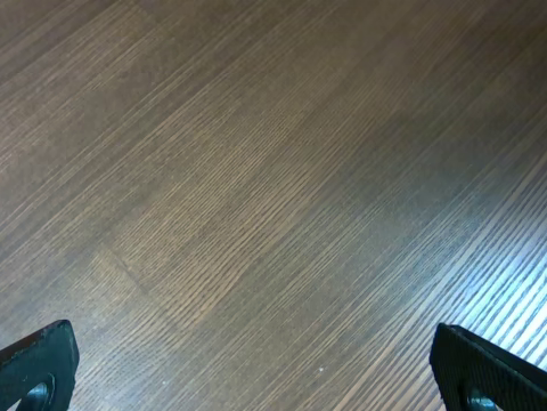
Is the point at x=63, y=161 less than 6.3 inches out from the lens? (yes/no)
no
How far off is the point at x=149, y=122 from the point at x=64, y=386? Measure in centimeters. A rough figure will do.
~26 centimeters
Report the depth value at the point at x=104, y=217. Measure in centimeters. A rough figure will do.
~30 centimeters
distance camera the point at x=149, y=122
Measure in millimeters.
~316 millimeters
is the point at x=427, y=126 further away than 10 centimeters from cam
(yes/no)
yes
